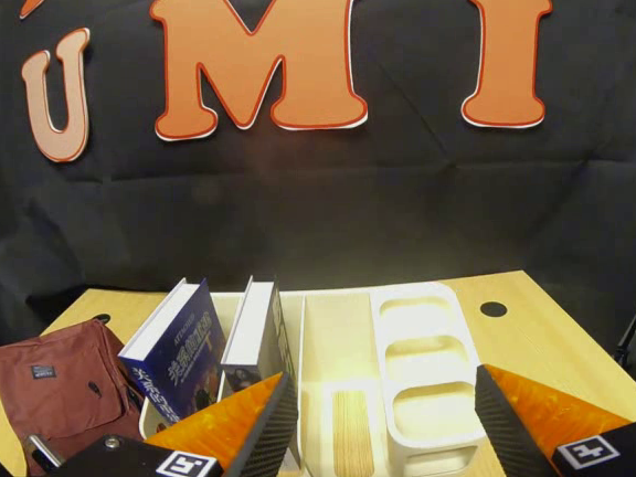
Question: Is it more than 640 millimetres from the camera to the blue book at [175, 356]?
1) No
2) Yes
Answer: 1)

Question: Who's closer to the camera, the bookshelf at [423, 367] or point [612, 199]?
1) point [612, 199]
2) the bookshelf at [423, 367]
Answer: 2)

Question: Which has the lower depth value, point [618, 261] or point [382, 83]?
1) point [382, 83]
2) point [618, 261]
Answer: 1)

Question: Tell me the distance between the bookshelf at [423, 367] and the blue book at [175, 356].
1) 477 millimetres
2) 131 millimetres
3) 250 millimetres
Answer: 3)

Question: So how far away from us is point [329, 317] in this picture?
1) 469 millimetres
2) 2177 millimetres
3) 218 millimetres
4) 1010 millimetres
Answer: 1)

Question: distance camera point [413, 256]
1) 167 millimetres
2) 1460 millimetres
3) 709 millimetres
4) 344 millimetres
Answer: 3)

